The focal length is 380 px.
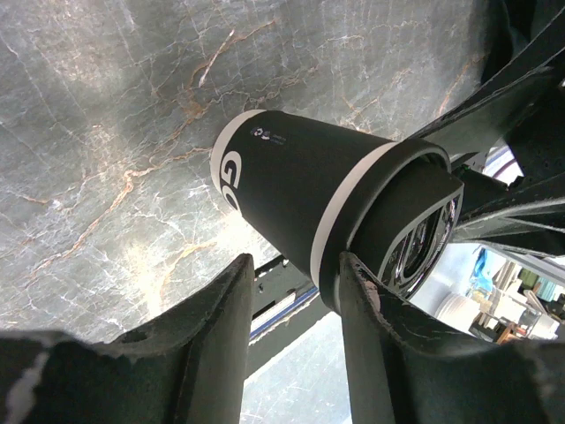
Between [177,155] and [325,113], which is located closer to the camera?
[177,155]

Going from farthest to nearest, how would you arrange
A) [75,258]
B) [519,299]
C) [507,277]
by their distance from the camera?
[507,277] → [519,299] → [75,258]

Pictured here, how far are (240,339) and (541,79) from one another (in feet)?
0.643

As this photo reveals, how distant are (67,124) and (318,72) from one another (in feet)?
0.501

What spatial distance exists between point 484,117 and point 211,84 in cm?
15.1

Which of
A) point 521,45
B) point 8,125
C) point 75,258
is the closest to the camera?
point 8,125

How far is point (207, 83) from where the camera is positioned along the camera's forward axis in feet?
0.651

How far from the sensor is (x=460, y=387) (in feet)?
0.140

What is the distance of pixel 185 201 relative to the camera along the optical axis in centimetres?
22.3

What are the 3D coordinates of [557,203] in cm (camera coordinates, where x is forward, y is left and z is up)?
(17.1, -12.8, 0.4)

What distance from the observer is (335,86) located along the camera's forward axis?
26.7 centimetres

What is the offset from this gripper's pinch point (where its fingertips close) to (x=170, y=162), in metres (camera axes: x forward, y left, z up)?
(0.055, 0.064, 0.045)

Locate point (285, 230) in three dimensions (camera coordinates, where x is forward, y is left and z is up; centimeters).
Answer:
(16.7, -0.2, -0.8)

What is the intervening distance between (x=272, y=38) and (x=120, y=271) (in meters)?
0.154

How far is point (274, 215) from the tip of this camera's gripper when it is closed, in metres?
0.030

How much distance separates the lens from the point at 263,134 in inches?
7.67

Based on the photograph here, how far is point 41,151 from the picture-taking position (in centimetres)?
16.1

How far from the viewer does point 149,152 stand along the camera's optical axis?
0.194 metres

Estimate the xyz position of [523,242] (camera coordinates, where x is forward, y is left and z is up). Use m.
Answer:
(0.209, -0.137, -0.017)

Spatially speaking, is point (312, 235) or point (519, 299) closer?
point (312, 235)

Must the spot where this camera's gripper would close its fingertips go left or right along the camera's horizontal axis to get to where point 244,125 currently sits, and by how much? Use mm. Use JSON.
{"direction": "left", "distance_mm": 25}

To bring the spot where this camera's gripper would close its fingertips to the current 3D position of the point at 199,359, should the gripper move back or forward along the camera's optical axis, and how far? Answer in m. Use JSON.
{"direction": "back", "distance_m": 0.082}

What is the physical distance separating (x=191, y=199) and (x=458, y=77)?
0.321 metres

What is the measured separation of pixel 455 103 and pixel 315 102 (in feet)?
0.771

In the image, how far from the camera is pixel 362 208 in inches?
5.56

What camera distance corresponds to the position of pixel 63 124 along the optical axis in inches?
6.38

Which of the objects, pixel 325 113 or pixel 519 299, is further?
pixel 519 299
